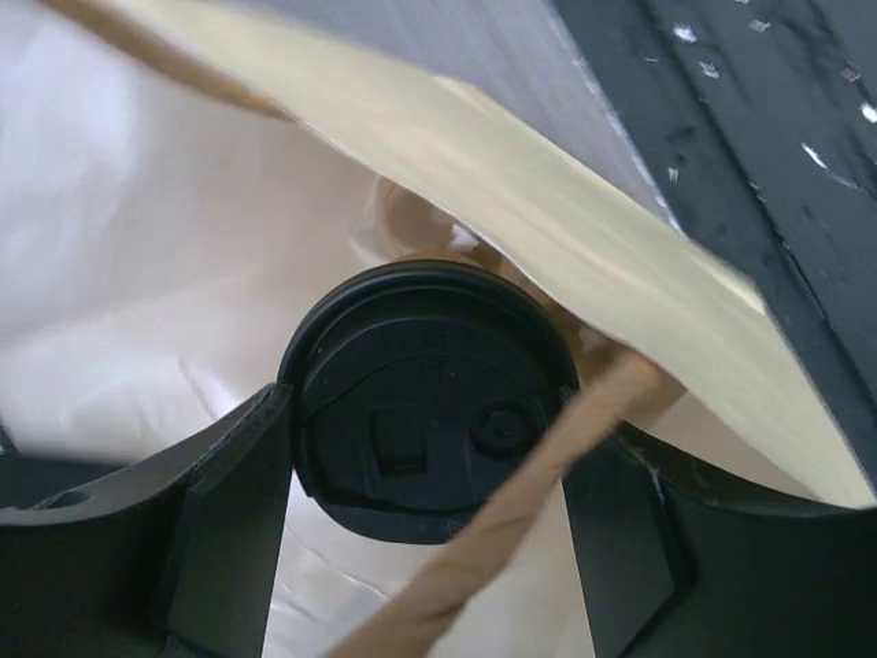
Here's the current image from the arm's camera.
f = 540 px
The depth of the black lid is 137 mm.
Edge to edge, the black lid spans 79 mm.
